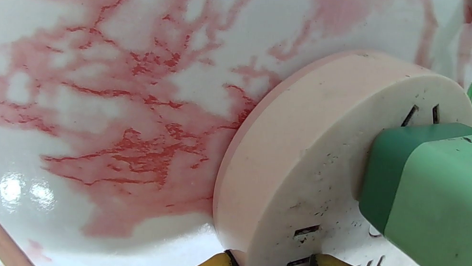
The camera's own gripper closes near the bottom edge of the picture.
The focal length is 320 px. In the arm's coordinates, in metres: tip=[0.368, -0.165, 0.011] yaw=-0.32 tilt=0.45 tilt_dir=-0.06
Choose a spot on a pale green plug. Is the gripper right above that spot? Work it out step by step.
Pale green plug: at (459, 207)
Spot straight below the gripper: (257, 258)
Offset right in the image ≈ 0.027 m
Offset up in the image ≈ 0.037 m
Image right, in the arm's axes = (cos(yaw), sin(yaw)) = (cos(-0.32), sin(-0.32)) = (0.949, -0.315)
Image up, in the arm's axes = (-sin(yaw), cos(yaw)) = (0.315, 0.949)
Move = offset right · image right + offset up · image up = 0.027 · (0.949, -0.315) + 0.037 · (0.315, 0.949) = (0.037, 0.027) m
New position = tip + move = (0.368, -0.165) + (0.037, 0.027) = (0.405, -0.138) m
Distance to move = √(0.037² + 0.027²) = 0.046 m
Lined up (within 0.02 m)? 0.046 ≥ 0.02, so no
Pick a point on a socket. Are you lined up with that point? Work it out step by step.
Socket: at (339, 122)
Spot straight below the gripper: (257, 258)
Offset right in the image ≈ 0.015 m
Offset up in the image ≈ 0.048 m
Image right, in the arm's axes = (cos(yaw), sin(yaw)) = (cos(-0.32), sin(-0.32)) = (0.949, -0.315)
Image up, in the arm's axes = (-sin(yaw), cos(yaw)) = (0.315, 0.949)
Move = offset right · image right + offset up · image up = 0.015 · (0.949, -0.315) + 0.048 · (0.315, 0.949) = (0.029, 0.041) m
New position = tip + move = (0.368, -0.165) + (0.029, 0.041) = (0.397, -0.124) m
Distance to move = √(0.029² + 0.041²) = 0.050 m
Lined up (within 0.02 m)? 0.050 ≥ 0.02, so no
